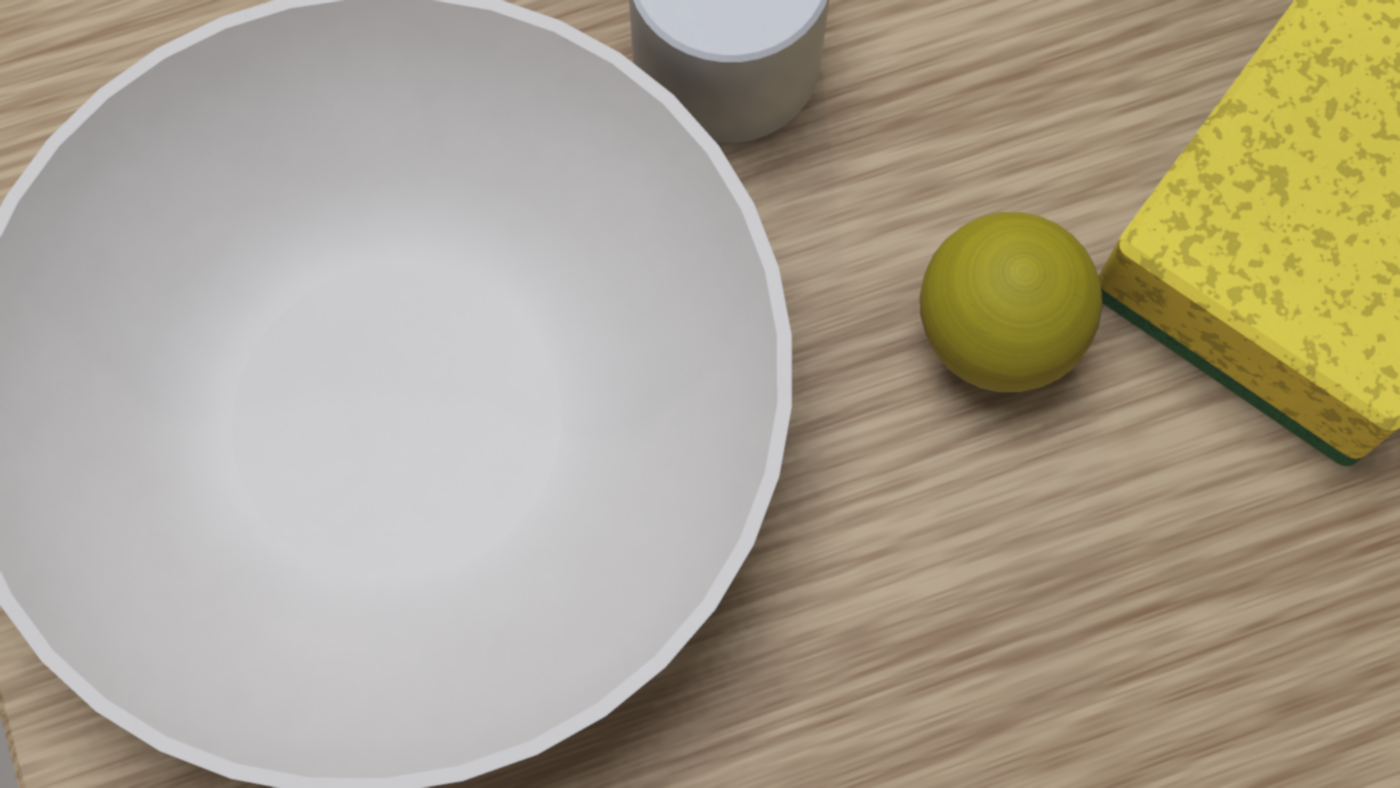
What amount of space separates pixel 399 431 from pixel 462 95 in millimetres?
78

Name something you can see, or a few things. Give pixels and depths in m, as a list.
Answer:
- bowl (379, 390): 0.466 m

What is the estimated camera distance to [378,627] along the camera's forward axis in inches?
17.68

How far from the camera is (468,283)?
0.473 metres

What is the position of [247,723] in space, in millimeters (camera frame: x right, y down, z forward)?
(-93, 68, 419)

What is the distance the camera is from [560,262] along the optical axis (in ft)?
1.546

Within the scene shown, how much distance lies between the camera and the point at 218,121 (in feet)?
1.507

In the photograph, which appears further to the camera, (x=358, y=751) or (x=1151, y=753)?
(x=1151, y=753)

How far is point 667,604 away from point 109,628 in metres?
0.116

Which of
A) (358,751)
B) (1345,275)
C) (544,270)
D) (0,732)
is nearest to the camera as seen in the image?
(358,751)

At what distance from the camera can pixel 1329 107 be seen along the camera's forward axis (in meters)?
0.454

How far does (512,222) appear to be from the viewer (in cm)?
47.3

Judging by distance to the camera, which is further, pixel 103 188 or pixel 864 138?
pixel 864 138

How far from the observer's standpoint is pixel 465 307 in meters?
0.471

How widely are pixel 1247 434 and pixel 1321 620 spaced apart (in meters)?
0.045

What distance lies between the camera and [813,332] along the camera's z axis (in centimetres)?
47.4

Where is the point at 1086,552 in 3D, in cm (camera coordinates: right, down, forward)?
(8.7, 3.6, 46.0)

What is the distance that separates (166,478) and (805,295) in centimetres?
15.1
